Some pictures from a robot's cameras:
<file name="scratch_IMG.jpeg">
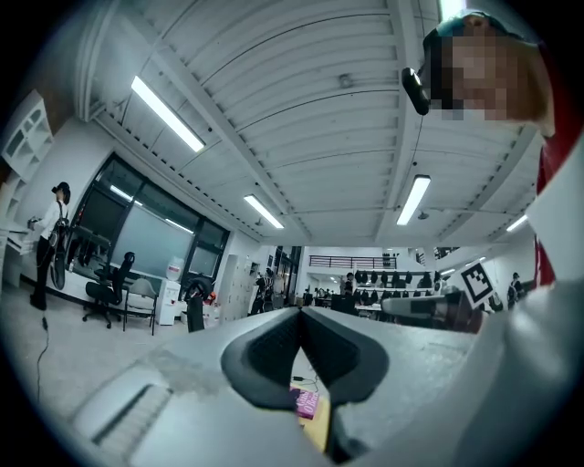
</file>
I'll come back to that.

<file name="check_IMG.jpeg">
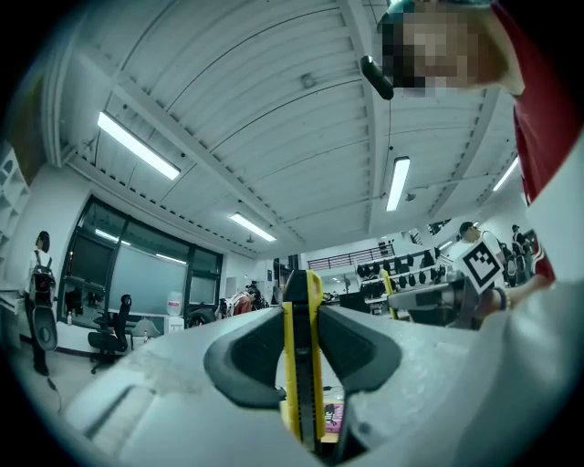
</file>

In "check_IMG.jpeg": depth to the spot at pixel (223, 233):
3.28 meters.
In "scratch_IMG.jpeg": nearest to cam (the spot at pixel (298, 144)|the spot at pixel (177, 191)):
The spot at pixel (298, 144).
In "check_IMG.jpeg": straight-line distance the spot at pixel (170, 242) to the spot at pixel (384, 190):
4.52 meters.
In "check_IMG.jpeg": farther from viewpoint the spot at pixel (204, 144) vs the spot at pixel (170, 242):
The spot at pixel (170, 242).
